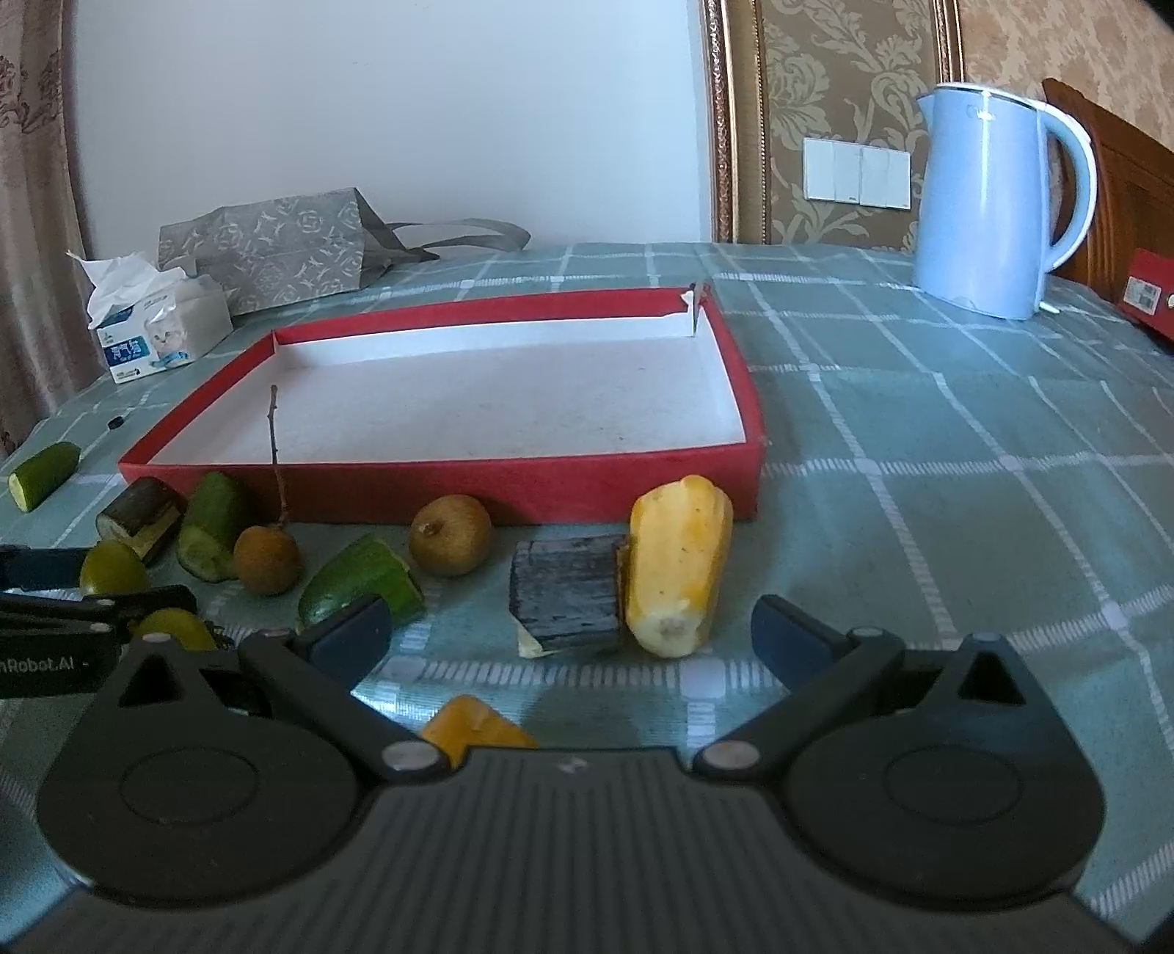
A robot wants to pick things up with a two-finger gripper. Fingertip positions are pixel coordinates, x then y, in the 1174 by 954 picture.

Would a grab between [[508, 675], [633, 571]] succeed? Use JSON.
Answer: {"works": false, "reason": "finger_hits_object"}

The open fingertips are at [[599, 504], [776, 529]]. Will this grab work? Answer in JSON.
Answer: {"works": false, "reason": "slips"}

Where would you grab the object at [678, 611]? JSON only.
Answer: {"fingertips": [[495, 615], [748, 578]]}

